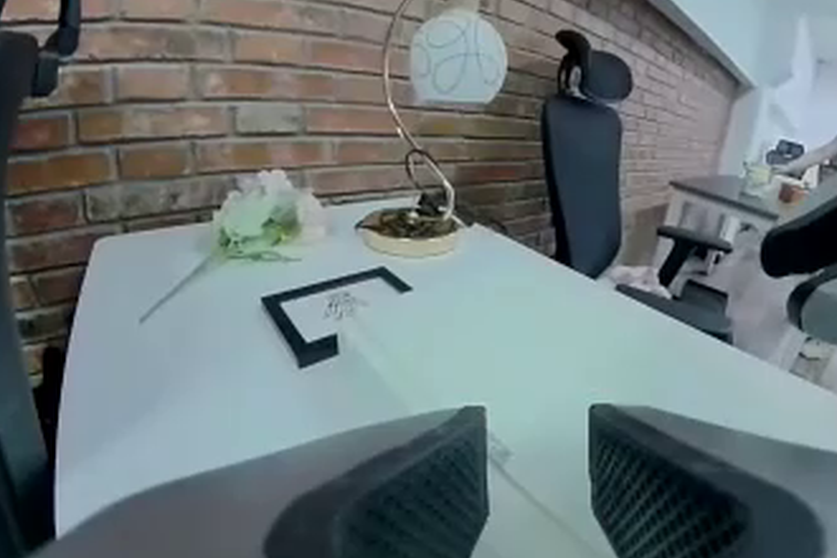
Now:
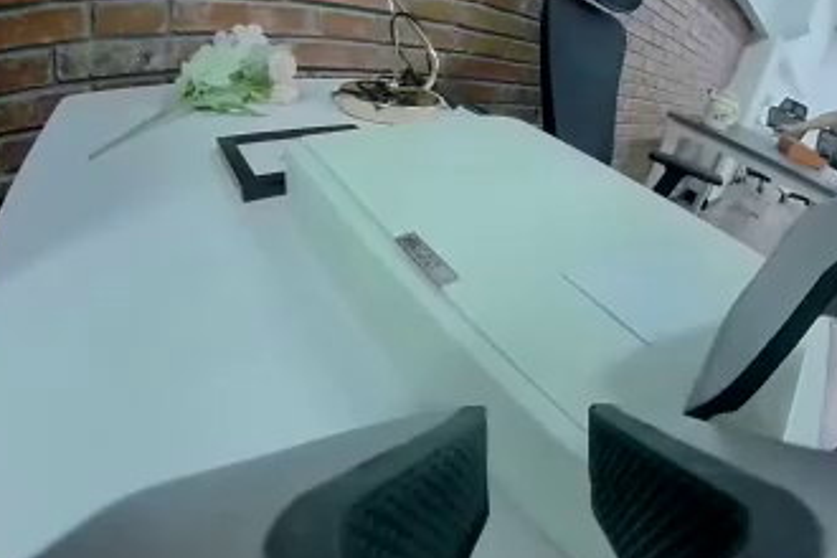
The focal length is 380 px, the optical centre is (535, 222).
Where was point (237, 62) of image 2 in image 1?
[266, 211]
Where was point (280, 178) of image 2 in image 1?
[331, 342]
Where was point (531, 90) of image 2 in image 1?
[537, 183]
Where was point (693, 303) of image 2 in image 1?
hidden
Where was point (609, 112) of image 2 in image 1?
[614, 192]
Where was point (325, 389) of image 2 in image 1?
hidden
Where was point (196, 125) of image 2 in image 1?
[234, 276]
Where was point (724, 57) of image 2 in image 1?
[715, 115]
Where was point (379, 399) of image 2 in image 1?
hidden
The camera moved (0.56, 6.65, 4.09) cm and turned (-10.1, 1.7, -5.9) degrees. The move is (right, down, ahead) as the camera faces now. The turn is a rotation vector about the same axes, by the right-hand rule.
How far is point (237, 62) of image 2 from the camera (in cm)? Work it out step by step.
Match in image 1: (266, 211)
Lens distortion: too large to triangulate
Depth: about 37.0 cm
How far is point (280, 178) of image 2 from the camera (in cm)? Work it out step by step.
Match in image 1: (331, 342)
Lens distortion: too large to triangulate
Depth: about 26.5 cm
